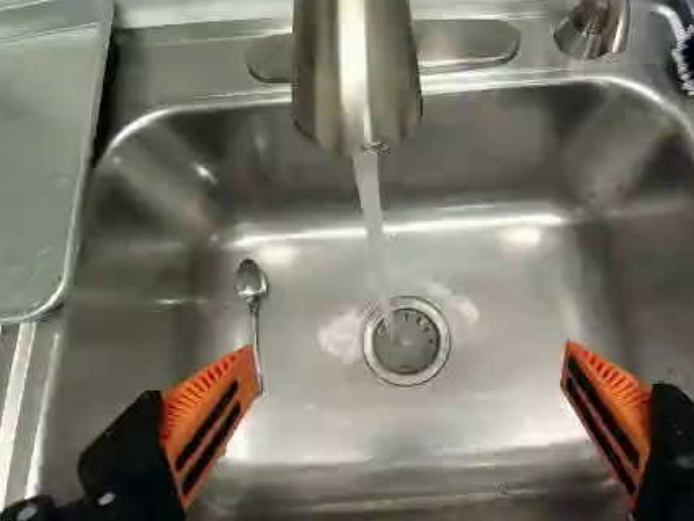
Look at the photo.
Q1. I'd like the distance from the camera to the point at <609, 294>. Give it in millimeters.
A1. Roughly 412 millimeters.

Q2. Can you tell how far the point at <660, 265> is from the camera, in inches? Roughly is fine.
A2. Roughly 13 inches from the viewpoint.

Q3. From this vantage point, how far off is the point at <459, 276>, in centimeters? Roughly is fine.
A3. About 49 centimeters from the camera.

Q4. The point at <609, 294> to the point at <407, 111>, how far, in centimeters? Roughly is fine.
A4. My estimate is 40 centimeters.

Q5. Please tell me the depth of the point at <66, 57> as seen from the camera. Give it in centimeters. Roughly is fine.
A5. Looks like 43 centimeters.

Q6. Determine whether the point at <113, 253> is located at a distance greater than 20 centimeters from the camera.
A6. Yes.

